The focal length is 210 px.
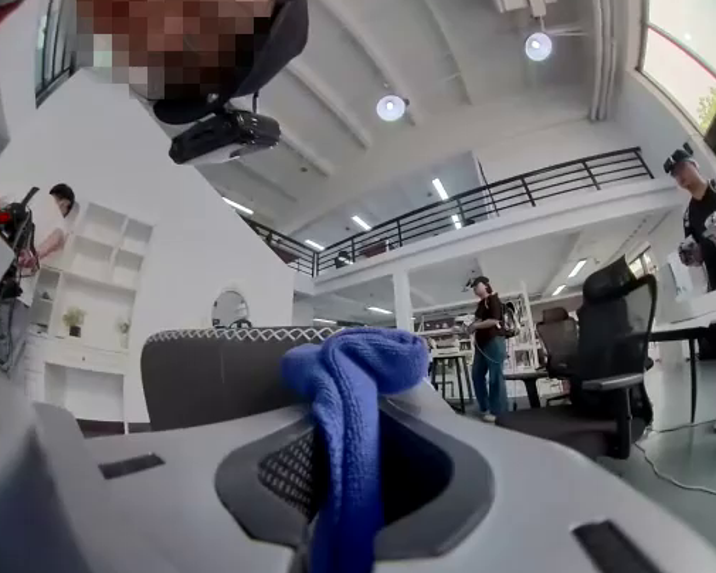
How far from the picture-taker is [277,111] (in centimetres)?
448.0

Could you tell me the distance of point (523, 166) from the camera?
3.62 meters

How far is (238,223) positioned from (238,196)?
5.56 meters

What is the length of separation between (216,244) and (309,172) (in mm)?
5125

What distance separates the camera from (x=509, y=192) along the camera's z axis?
348.7 centimetres

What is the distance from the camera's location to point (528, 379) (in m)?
0.87

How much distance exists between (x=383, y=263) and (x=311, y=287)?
84.37 inches

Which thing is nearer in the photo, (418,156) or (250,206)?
(418,156)

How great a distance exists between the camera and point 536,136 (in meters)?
3.38

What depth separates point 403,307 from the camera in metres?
3.92

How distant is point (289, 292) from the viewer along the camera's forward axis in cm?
315.9

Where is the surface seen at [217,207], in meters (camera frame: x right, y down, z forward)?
(-1.796, -1.017, 2.417)

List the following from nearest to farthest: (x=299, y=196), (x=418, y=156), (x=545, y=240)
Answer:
(x=545, y=240) < (x=418, y=156) < (x=299, y=196)

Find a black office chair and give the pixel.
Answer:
[614,346]

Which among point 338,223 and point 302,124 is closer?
point 302,124

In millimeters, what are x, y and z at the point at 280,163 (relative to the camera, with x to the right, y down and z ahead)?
(-2403, -3777, 5962)

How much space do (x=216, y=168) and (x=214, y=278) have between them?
18.784ft

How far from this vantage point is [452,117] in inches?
169.38
